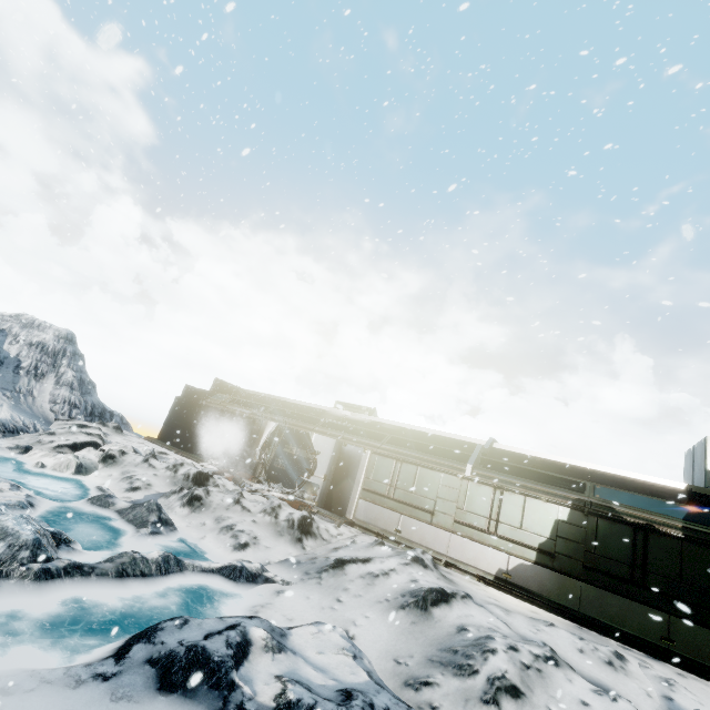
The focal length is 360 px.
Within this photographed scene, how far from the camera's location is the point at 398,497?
1291 cm

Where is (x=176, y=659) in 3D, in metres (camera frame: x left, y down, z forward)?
(2.24, 3.83, 4.47)

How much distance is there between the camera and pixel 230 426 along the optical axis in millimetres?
18703

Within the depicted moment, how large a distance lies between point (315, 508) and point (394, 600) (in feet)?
20.2

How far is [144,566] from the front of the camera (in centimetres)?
685

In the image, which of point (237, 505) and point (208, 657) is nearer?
point (208, 657)

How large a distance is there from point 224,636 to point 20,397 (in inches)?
776

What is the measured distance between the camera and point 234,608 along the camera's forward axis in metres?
6.86

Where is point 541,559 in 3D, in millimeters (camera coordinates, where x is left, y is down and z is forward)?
(-5373, 5883, 10203)

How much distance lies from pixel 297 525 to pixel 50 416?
15.9 m

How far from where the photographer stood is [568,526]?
33.5 feet

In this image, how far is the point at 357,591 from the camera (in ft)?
26.3

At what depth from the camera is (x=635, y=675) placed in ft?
24.2

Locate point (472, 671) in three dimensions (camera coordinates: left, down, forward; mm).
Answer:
(-1900, 5141, 5762)

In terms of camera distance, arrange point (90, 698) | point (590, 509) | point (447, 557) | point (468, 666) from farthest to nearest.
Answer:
point (447, 557) → point (590, 509) → point (468, 666) → point (90, 698)

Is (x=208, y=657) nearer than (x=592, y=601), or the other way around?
(x=208, y=657)

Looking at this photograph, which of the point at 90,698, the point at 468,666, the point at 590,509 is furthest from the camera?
the point at 590,509

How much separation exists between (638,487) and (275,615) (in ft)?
39.0

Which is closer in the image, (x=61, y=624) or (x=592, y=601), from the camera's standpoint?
(x=61, y=624)

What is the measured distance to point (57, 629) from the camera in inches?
201

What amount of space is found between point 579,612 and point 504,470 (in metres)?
7.41

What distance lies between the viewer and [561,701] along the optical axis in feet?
17.8

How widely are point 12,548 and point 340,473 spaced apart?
1029 centimetres
